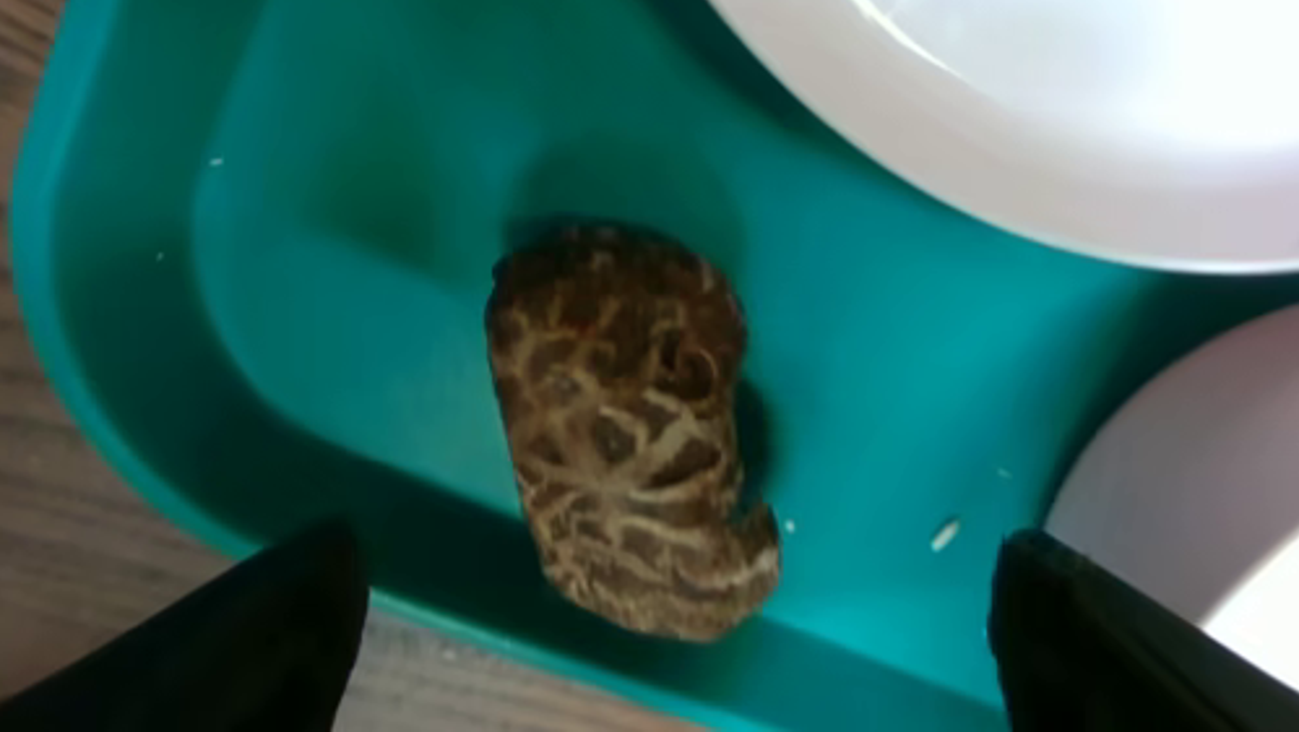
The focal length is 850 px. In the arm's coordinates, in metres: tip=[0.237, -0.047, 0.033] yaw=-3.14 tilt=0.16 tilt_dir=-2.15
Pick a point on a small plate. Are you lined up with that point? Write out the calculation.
Small plate: pixel (1133, 6)
Going straight down, the gripper lands at: (664, 486)
Offset right in the picture ~ 0.065 m
Offset up in the picture ~ 0.060 m
Picture right, in the arm's axes = (cos(yaw), sin(yaw)) = (cos(-3.14), sin(-3.14)) = (-1.000, -0.002)
Picture up, in the arm's axes = (-sin(yaw), cos(yaw)) = (0.002, -1.000)
Move = offset right * picture right + offset up * picture up = 0.065 * (-1.000, -0.002) + 0.060 * (0.002, -1.000) = (-0.065, -0.060) m
New position = tip + move = (0.237, -0.047) + (-0.065, -0.060) = (0.172, -0.107) m
Distance to move = sqrt((-0.065)**2 + (-0.060)**2) = 0.088 m
Lined up (within 0.02 m)? 0.088 >= 0.02, so no
